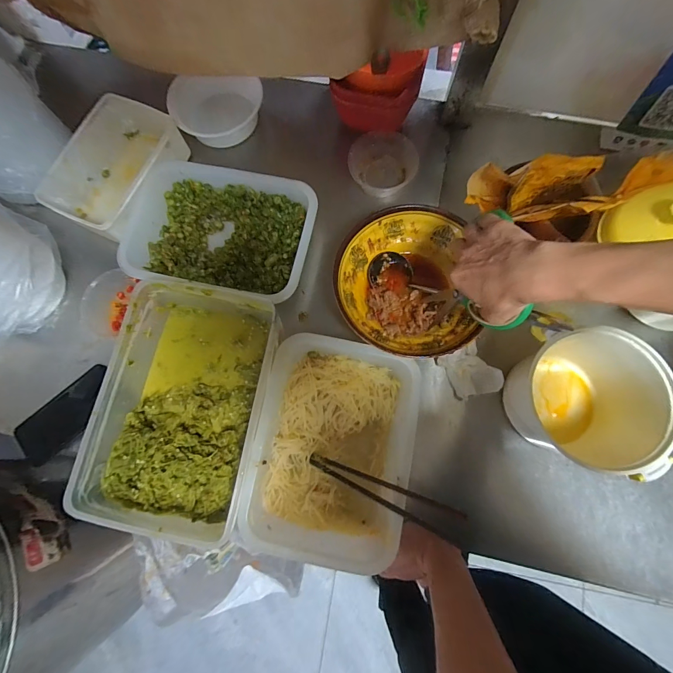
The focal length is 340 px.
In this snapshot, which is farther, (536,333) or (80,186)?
(80,186)

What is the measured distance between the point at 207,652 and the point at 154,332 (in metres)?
1.15

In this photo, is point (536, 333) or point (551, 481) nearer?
point (536, 333)

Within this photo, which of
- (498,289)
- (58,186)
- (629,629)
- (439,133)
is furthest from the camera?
(629,629)

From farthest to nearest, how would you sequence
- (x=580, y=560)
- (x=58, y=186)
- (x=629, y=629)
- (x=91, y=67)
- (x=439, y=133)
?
(x=629, y=629)
(x=91, y=67)
(x=439, y=133)
(x=58, y=186)
(x=580, y=560)

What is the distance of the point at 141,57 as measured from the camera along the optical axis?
1.947ft

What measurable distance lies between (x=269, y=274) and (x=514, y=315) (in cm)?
34.8

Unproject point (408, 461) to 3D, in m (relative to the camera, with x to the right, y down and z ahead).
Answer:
(0.095, 0.164, 0.446)

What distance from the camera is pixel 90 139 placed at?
0.60 m

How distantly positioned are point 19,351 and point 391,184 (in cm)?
73.3

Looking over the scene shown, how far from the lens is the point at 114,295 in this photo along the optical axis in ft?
1.86

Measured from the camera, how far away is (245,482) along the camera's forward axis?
16.86 inches

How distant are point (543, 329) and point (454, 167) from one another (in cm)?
42.7

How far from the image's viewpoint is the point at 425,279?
0.55 meters

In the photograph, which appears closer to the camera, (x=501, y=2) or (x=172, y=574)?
(x=501, y=2)

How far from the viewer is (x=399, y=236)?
53.2cm

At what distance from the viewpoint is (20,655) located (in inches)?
18.46

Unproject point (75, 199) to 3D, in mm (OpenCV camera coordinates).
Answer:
(-468, -245, 608)

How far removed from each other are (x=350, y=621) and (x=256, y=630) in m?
0.31

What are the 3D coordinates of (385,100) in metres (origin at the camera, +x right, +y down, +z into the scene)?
(0.080, -0.387, 0.558)

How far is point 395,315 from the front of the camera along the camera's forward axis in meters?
0.52

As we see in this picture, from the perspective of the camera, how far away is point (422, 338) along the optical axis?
501 mm

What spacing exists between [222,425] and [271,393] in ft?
0.36
